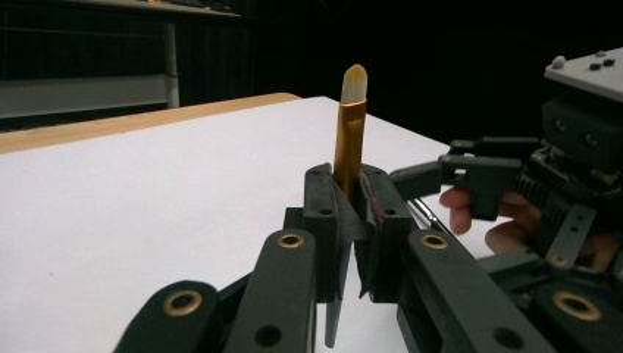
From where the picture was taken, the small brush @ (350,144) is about 10 cm away.
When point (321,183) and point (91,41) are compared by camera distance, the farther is point (91,41).
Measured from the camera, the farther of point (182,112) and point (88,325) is point (182,112).
